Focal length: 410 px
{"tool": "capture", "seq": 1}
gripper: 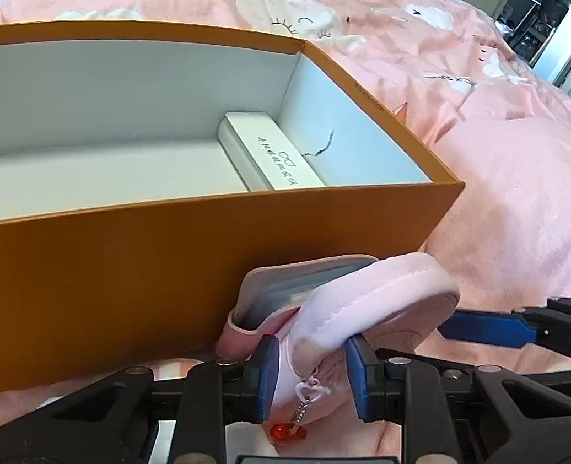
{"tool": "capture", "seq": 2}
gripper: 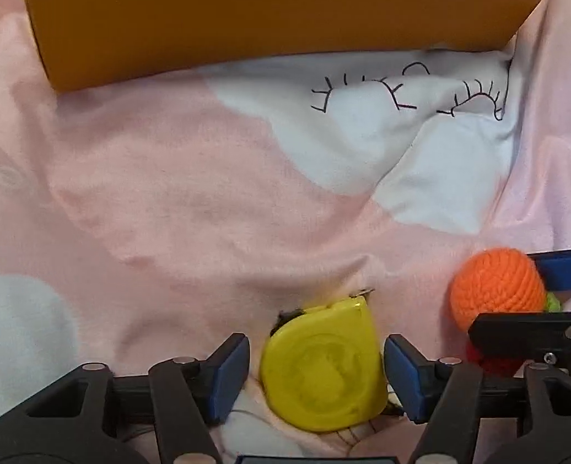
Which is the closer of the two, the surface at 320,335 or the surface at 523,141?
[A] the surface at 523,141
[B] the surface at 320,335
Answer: B
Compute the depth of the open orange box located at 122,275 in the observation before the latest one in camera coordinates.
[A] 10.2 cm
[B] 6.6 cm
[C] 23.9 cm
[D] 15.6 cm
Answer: D
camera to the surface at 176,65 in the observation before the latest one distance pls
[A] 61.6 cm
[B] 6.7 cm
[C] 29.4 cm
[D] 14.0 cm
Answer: C
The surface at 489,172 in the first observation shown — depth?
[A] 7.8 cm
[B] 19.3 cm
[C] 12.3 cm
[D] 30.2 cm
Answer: D
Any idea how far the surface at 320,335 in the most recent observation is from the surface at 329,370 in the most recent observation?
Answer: 1.3 cm.
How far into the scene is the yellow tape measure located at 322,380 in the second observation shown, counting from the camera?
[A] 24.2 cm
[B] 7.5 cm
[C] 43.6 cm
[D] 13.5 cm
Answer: D
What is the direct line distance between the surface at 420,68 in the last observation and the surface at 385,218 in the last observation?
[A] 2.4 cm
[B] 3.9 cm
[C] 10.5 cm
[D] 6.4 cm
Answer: C
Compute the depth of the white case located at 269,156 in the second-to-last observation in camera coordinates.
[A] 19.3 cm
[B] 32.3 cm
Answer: B
